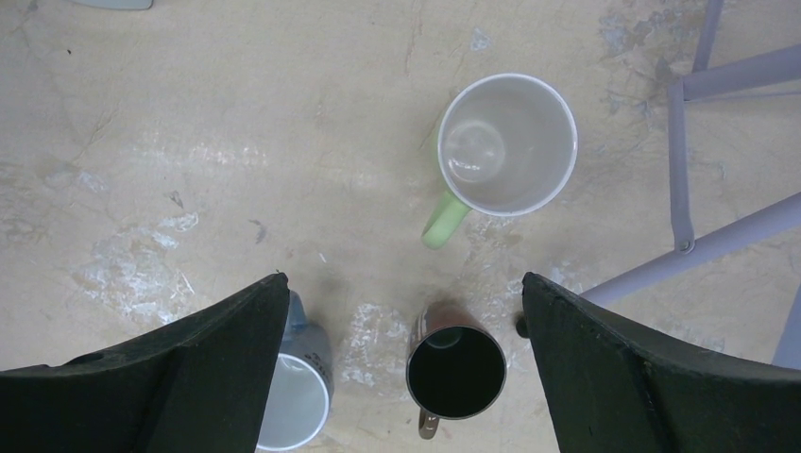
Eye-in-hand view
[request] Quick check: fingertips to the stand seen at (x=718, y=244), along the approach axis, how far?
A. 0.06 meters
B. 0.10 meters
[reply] A. 0.06 meters
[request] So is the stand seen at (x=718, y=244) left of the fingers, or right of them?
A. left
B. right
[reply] B. right
